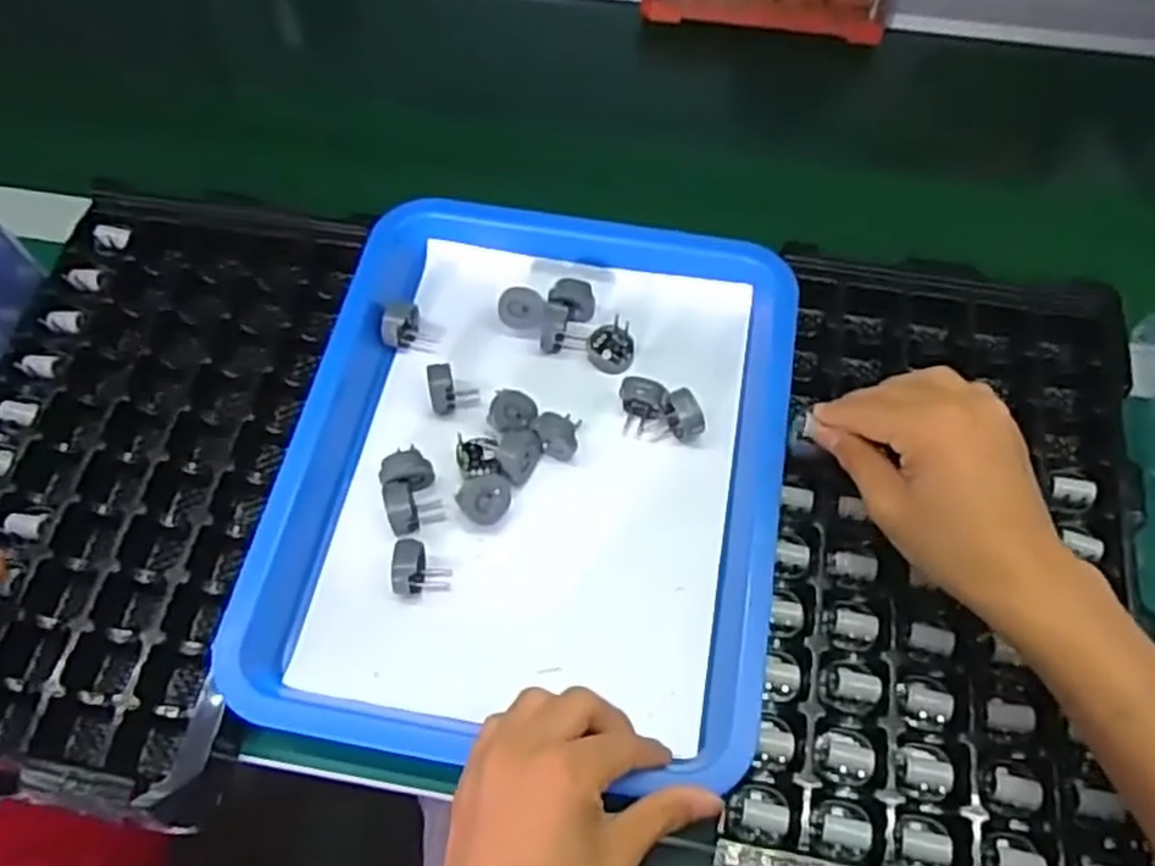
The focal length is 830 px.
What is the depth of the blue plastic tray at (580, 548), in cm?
46.5
